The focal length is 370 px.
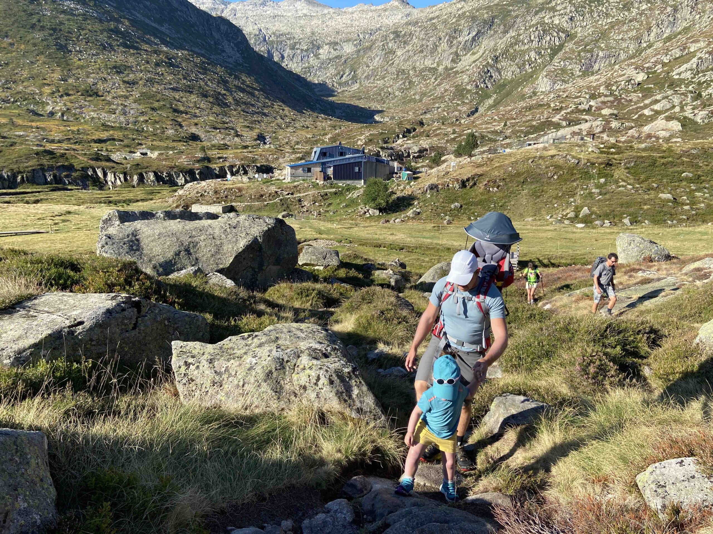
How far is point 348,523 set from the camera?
3.58m

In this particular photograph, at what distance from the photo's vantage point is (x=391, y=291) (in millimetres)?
15867

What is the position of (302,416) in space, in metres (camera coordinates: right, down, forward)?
(-0.73, 2.02, 4.98)

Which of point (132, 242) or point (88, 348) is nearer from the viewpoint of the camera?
point (88, 348)

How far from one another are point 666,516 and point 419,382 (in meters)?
2.67

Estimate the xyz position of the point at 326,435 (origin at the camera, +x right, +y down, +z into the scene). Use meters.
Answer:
(-0.39, 2.18, 4.76)

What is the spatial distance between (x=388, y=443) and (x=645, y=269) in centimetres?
2424

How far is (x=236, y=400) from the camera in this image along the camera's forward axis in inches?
205

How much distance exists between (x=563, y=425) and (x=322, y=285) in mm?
12082

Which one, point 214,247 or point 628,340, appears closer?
point 628,340

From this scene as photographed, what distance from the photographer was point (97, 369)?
5.25 metres

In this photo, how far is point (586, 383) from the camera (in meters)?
6.93

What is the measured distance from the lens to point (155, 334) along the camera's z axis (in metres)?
6.43

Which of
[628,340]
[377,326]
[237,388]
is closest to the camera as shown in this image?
[237,388]

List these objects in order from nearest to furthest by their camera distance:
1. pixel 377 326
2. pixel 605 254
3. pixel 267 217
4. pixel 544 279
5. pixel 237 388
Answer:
pixel 237 388 → pixel 377 326 → pixel 267 217 → pixel 544 279 → pixel 605 254

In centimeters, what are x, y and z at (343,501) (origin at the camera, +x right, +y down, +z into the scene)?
(-13, 243, 381)

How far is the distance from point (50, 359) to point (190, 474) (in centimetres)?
288

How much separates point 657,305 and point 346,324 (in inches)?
442

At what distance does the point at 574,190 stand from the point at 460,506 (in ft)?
228

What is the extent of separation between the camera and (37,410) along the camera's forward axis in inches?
151

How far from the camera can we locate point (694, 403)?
196 inches

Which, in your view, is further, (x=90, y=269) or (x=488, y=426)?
(x=90, y=269)

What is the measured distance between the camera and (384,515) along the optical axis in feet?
12.0
